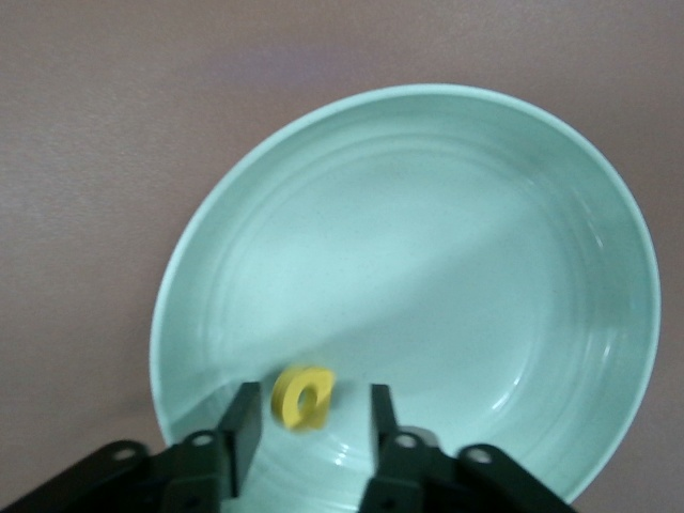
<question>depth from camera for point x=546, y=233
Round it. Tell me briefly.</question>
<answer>Somewhere near 17 centimetres.</answer>
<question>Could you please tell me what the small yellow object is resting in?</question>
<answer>A pale green dish.</answer>
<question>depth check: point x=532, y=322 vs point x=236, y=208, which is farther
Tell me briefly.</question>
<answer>It's point x=532, y=322.</answer>
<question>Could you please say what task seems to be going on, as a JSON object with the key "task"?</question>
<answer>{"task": "picking up or placing a small yellow object in a dish with a gripper"}</answer>
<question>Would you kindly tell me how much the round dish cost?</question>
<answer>Sorry, the photo can't tell me that.</answer>
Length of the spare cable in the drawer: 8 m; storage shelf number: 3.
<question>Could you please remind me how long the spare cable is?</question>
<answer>It is 8 m long.</answer>
